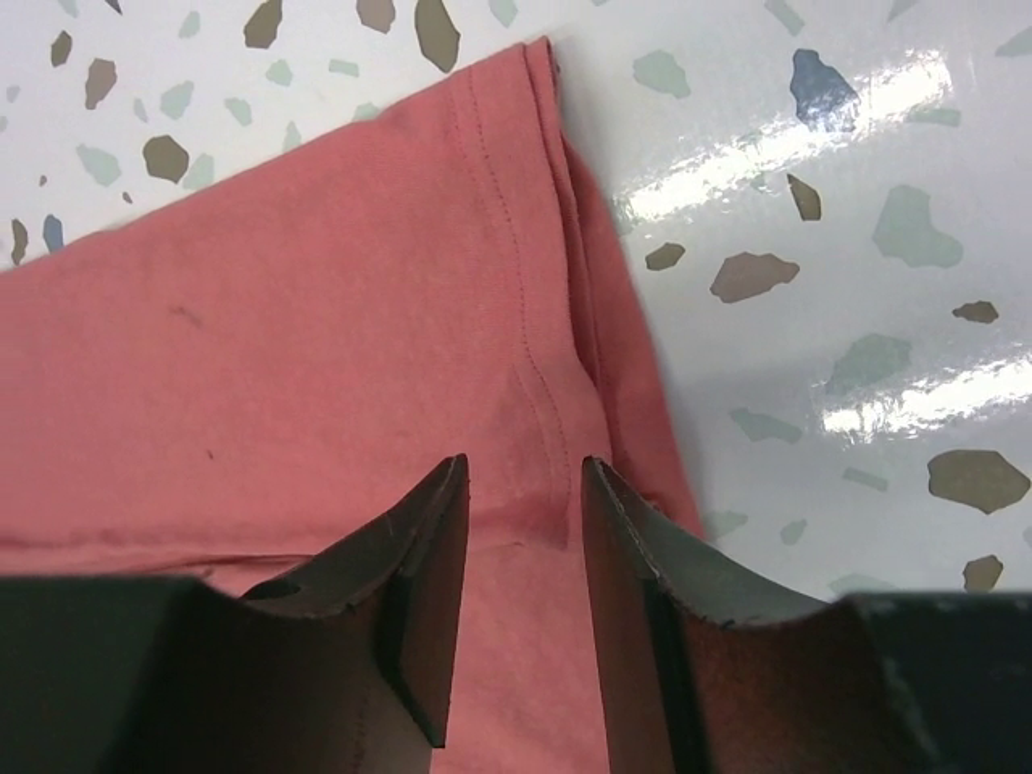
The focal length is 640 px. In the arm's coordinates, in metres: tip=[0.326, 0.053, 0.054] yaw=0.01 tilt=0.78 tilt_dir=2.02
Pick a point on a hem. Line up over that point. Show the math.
Hem: at (532, 355)
Spot straight below the gripper: (573, 437)
Gap right in the picture: about -0.012 m
Gap up in the picture: about 0.023 m
Picture right, in the arm's axes = (cos(yaw), sin(yaw)) = (cos(0.01), sin(0.01)) = (1.000, 0.010)
Picture up, in the arm's axes = (-sin(yaw), cos(yaw)) = (-0.010, 1.000)
Move = gap right * picture right + gap up * picture up = -0.012 * (1.000, 0.010) + 0.023 * (-0.010, 1.000) = (-0.012, 0.023) m
Goal = tip + move = (0.326, 0.053) + (-0.012, 0.023) = (0.314, 0.076) m
Length of the move = sqrt((-0.012)^2 + 0.023^2) = 0.026 m
Lined up before moving (within 0.02 m)? 0.026 >= 0.02, so no
